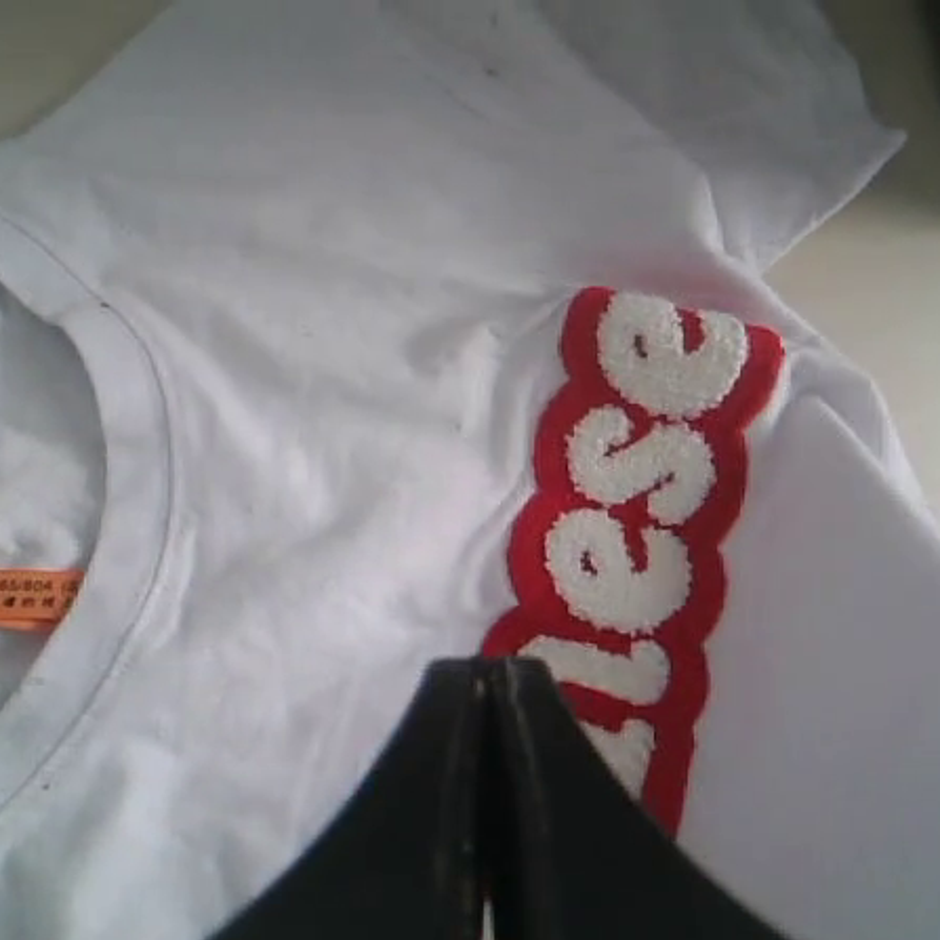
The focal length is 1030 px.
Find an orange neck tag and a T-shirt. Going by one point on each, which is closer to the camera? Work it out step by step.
Orange neck tag: pixel (1, 598), depth ≈ 27.5 cm
T-shirt: pixel (360, 335), depth ≈ 31.1 cm
Depths: 27.5 < 31.1
Answer: orange neck tag
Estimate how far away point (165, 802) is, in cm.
26.9
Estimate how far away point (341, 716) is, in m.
0.282
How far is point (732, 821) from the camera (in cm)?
29.3
